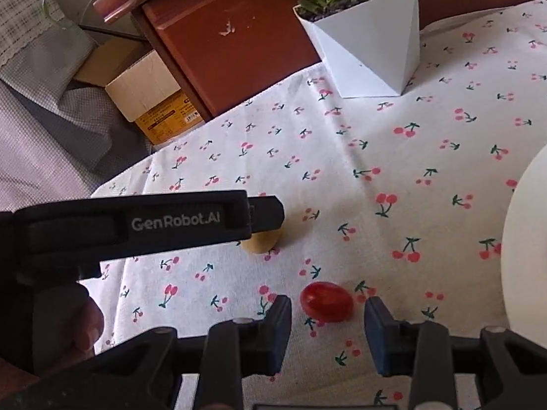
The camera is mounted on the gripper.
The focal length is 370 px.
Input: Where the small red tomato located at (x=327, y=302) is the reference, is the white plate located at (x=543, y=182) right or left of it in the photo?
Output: right
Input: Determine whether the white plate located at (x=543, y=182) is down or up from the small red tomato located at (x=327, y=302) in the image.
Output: up
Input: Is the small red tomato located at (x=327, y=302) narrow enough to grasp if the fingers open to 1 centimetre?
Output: no
